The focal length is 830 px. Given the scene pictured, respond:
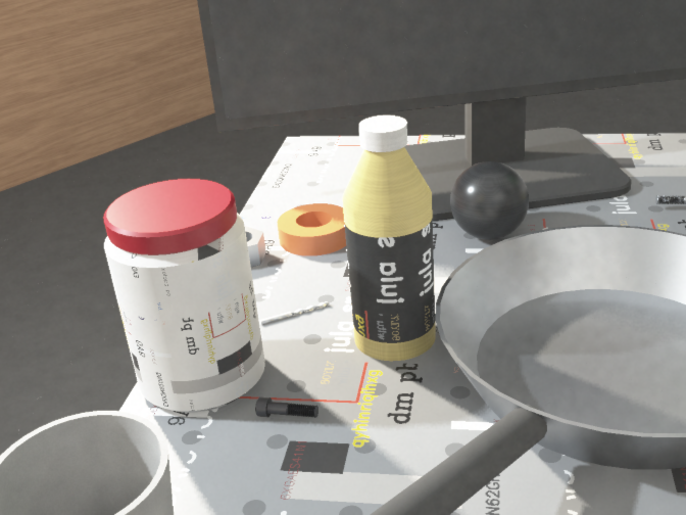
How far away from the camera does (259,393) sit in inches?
21.78

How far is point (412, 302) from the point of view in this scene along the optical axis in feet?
1.815

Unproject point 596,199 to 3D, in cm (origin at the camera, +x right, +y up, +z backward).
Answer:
(23.6, 5.4, -76.6)

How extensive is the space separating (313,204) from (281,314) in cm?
15.9

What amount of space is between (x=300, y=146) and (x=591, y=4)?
0.349m

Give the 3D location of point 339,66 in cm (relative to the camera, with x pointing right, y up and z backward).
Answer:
(-0.3, 17.3, -75.5)

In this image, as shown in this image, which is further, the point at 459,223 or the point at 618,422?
the point at 459,223

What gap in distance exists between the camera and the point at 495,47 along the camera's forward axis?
0.766 metres

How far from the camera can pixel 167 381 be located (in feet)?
1.721

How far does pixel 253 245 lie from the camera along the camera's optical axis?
0.697 metres

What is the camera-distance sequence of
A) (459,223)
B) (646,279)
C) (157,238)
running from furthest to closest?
(459,223) → (646,279) → (157,238)

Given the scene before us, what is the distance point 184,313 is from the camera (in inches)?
19.63

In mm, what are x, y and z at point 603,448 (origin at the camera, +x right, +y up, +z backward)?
(142, -104, -447)

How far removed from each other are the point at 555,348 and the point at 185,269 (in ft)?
0.839

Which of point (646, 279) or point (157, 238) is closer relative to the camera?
point (157, 238)

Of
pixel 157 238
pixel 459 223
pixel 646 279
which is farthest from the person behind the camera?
pixel 459 223

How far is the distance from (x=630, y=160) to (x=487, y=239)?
23.2 centimetres

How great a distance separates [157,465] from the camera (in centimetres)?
37.3

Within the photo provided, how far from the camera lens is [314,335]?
1.994 feet

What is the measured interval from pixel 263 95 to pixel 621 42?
34.1 centimetres

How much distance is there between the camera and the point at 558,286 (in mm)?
625

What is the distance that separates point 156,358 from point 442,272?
25.5 centimetres
